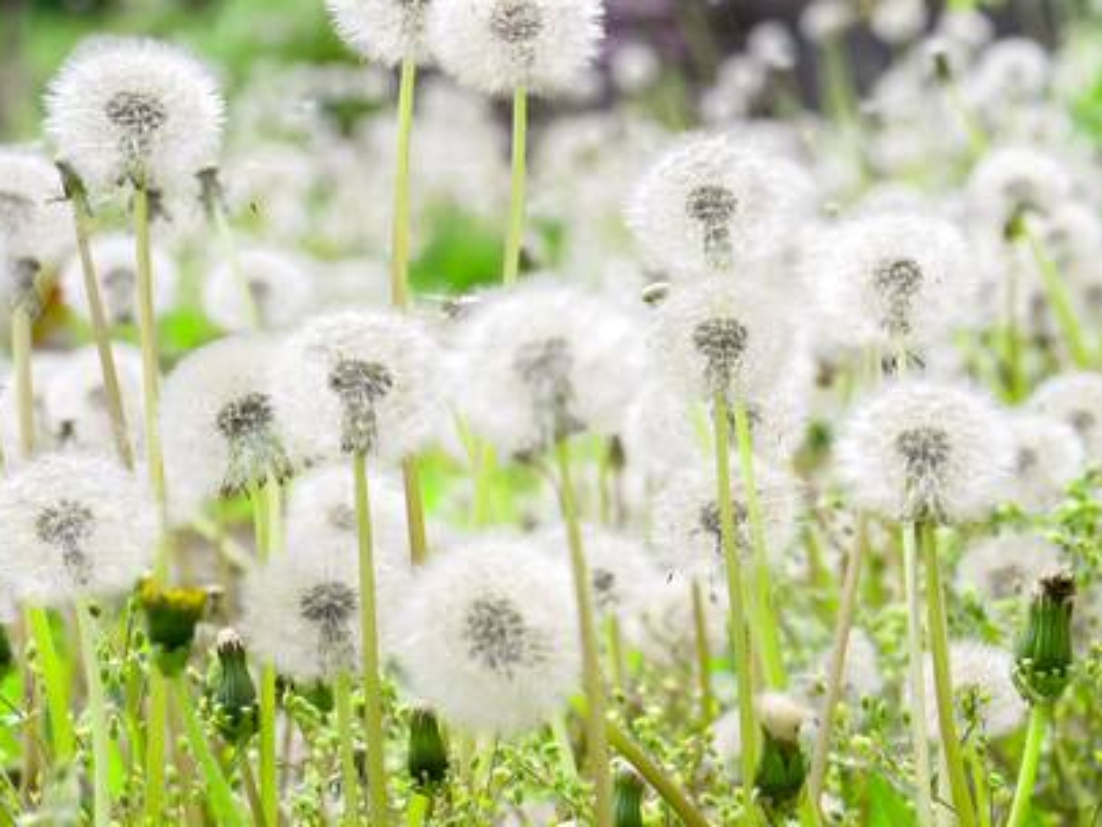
In camera coordinates, the dandelion bud near <1046, 643> has a depth of 63.9cm.
The depth of the dandelion stem near <151, 368> is 71.5cm.
Between the point at <80, 575> and the dandelion stem near <151, 368>, the distance is 8.0cm.
Going straight from the point at <480, 678> to the dandelion bud near <1046, 643> covers 13.8cm.
The point at <480, 678> has a depth from the camera of 59.3cm.
The distance between the lens and the point at <123, 88> is 71.6cm.
